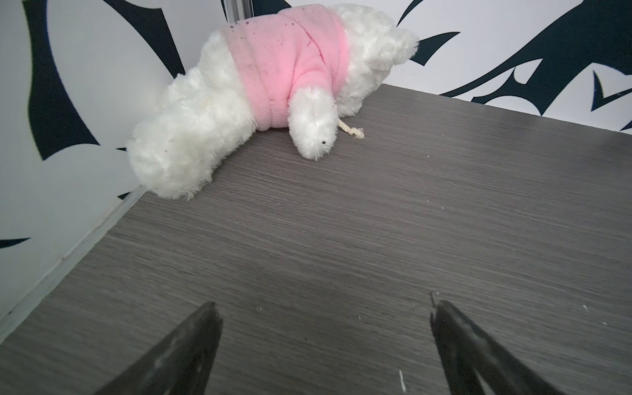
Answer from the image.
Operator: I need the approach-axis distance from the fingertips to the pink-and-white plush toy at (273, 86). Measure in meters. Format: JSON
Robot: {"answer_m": 0.172}
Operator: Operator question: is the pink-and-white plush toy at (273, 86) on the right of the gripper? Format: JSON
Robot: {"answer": false}
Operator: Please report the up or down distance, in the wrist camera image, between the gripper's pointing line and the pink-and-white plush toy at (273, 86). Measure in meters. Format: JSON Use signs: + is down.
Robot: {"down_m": -0.075}
